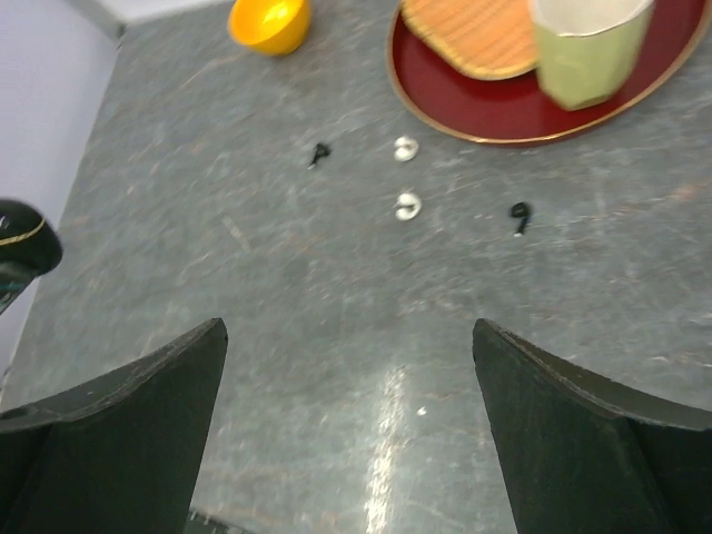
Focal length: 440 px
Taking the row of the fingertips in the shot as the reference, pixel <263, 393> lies below it.
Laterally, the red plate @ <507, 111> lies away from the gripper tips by 0.160 m to the right.
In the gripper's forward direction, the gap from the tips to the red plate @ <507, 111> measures 0.322 m.
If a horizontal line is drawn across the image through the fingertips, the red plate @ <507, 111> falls above it.
